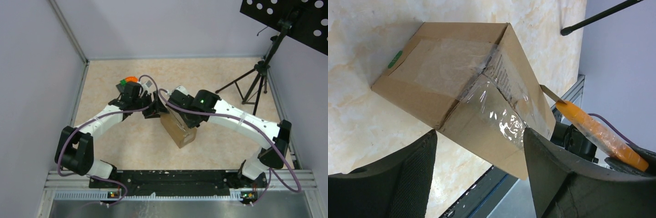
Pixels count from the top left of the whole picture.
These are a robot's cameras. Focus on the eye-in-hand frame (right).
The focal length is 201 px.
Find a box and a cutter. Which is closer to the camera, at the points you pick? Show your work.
Box: at (458, 79), depth ≈ 14.4 cm
Cutter: at (597, 132), depth ≈ 19.9 cm
Comparison: 14.4 < 19.9
Closer to the camera: box
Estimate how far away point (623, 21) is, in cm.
58.9
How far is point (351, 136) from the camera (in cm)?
20.0
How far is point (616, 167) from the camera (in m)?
0.205
